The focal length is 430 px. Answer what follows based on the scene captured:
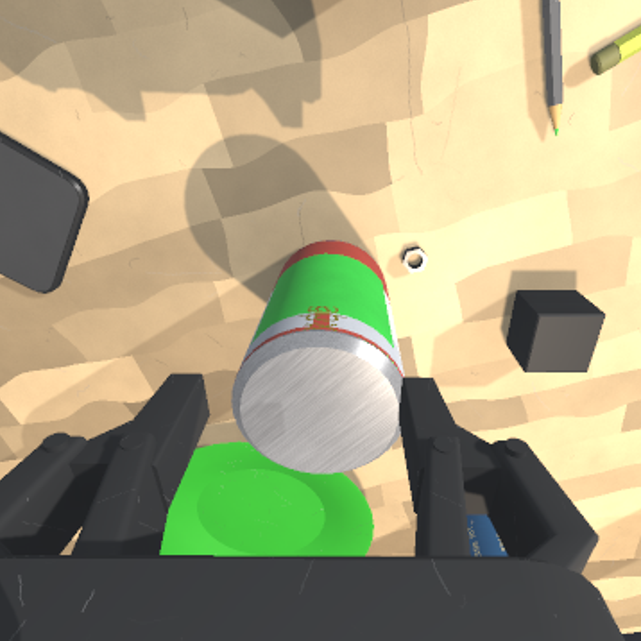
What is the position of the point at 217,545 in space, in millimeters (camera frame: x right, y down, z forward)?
(-89, 198, 366)

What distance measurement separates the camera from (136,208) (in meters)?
0.253

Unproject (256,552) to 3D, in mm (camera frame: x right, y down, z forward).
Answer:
(-56, 208, 370)

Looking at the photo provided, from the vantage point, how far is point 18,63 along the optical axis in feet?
0.750

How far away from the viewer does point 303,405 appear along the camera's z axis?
15.4cm

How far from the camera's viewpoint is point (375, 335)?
155mm

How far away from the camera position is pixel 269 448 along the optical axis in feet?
0.535

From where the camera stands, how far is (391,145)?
230mm

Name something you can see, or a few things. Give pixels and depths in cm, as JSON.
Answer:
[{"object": "plate", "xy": [264, 509], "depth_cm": 34.5}, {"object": "block", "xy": [554, 330], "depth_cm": 22.6}, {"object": "nut", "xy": [414, 251], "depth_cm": 24.4}, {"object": "can", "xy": [323, 364], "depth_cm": 14.6}]

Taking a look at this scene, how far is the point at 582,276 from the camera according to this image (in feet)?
0.820

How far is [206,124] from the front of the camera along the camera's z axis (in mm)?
233
